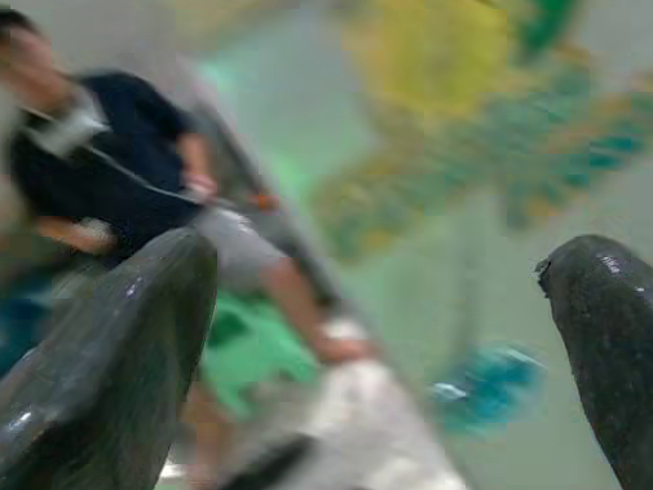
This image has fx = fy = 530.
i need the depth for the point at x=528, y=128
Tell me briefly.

Relative to the camera, the point at x=528, y=128 sits at a depth of 31.4 centimeters.

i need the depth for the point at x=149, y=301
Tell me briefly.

Relative to the camera, the point at x=149, y=301 sits at a depth of 7.4 centimeters.

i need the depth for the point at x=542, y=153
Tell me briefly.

Relative to the camera, the point at x=542, y=153 sits at a depth of 32.1 centimeters.

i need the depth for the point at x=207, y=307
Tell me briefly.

Relative to the camera, the point at x=207, y=307 sits at a depth of 10.1 centimeters.

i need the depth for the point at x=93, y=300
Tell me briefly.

Relative to the camera, the point at x=93, y=300 sits at a depth of 6.6 centimeters.

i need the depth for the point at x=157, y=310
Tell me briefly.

Relative to the camera, the point at x=157, y=310 sits at a depth of 7.6 centimeters.

